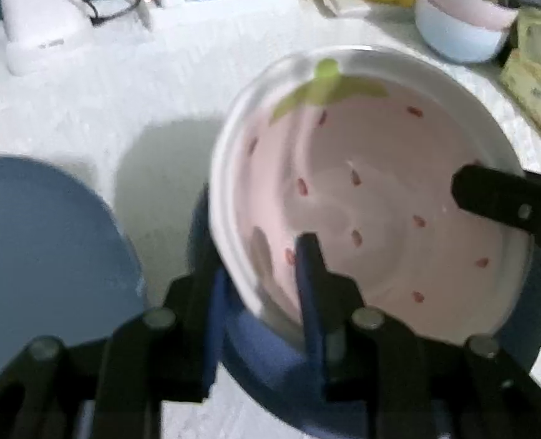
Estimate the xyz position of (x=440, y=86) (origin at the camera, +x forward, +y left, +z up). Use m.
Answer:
(0.144, -0.073, 0.054)

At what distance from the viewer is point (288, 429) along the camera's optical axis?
18.3 centimetres

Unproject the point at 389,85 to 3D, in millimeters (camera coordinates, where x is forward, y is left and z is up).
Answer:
(153, -52, 56)

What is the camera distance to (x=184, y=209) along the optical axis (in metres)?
0.250

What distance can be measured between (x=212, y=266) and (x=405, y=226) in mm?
104

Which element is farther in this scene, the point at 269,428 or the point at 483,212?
the point at 269,428

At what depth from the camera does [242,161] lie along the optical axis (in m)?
0.131

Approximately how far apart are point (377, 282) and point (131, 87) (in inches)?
10.38

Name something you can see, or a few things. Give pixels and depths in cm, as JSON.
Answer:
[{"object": "pink strawberry bowl", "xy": [363, 186], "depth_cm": 17.8}]

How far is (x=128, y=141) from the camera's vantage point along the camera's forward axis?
0.904 ft

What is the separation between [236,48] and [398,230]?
0.887 feet

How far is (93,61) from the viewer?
1.058 feet

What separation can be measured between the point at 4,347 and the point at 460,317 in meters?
0.229

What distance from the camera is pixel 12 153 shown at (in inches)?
9.96

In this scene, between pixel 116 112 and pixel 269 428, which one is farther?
pixel 116 112

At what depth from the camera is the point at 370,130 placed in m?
0.168

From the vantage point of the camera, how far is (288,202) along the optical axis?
169 millimetres

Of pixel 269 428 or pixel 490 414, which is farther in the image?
pixel 269 428
